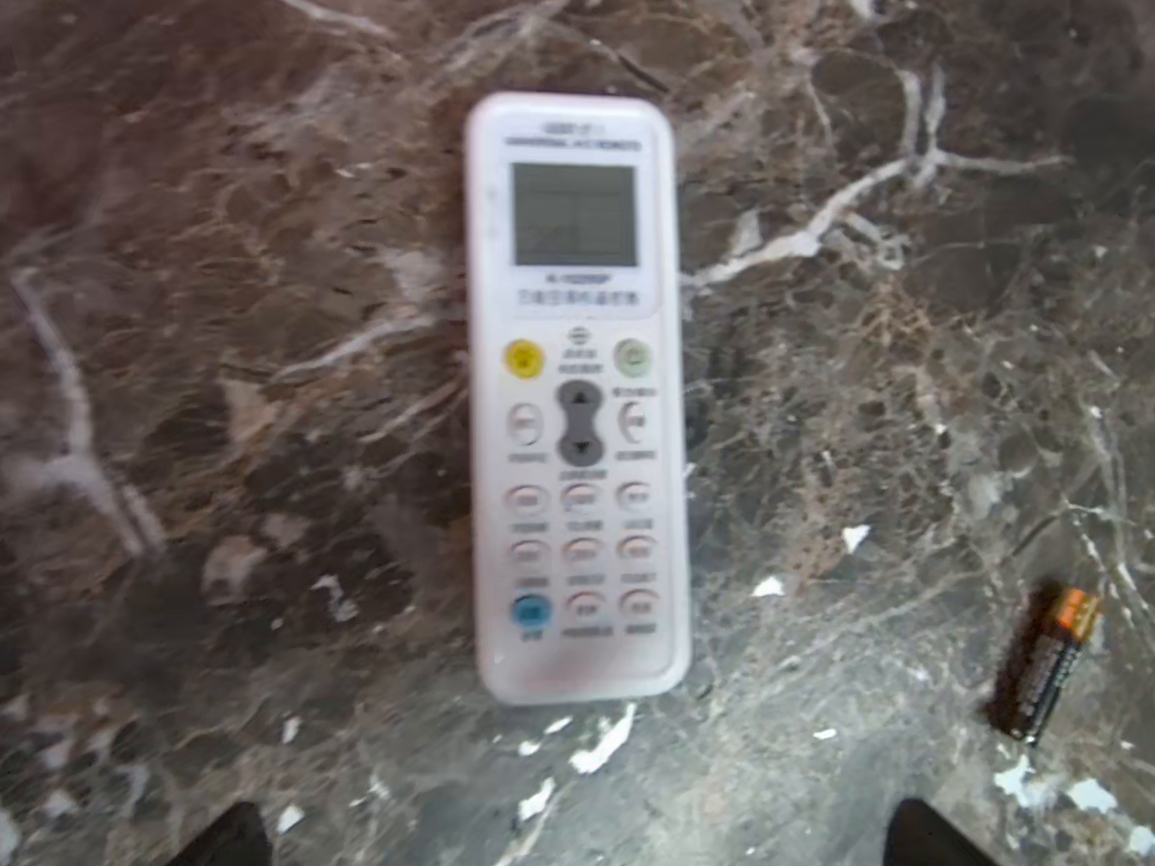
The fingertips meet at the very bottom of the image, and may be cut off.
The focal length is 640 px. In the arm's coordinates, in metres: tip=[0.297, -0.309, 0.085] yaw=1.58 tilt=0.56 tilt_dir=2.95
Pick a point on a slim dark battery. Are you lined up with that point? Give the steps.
Slim dark battery: at (1062, 634)
Spot straight below the gripper: (530, 703)
Error right in the picture ≈ 0.145 m
Error up in the picture ≈ 0.015 m
Picture right, in the arm's axes = (cos(yaw), sin(yaw)) = (cos(1.58), sin(1.58)) = (-0.009, 1.000)
Picture up, in the arm's axes = (-sin(yaw), cos(yaw)) = (-1.000, -0.009)
Move = error right × picture right + error up × picture up = 0.145 × (-0.009, 1.000) + 0.015 × (-1.000, -0.009) = (-0.016, 0.145) m
New position = tip + move = (0.297, -0.309) + (-0.016, 0.145) = (0.281, -0.164) m
Length of the move = √((-0.016)² + 0.145²) = 0.146 m
Lined up (within 0.02 m)? 0.146 ≥ 0.02, so no
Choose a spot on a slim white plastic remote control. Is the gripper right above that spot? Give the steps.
Slim white plastic remote control: at (574, 189)
Spot straight below the gripper: (530, 703)
Error right in the picture ≈ 0.008 m
Error up in the picture ≈ 0.117 m
Picture right, in the arm's axes = (cos(yaw), sin(yaw)) = (cos(1.58), sin(1.58)) = (-0.009, 1.000)
Picture up, in the arm's axes = (-sin(yaw), cos(yaw)) = (-1.000, -0.009)
Move = error right × picture right + error up × picture up = 0.008 × (-0.009, 1.000) + 0.117 × (-1.000, -0.009) = (-0.117, 0.007) m
New position = tip + move = (0.297, -0.309) + (-0.117, 0.007) = (0.180, -0.302) m
Length of the move = √((-0.117)² + 0.007²) = 0.117 m
Lined up (within 0.02 m)? 0.117 ≥ 0.02, so no
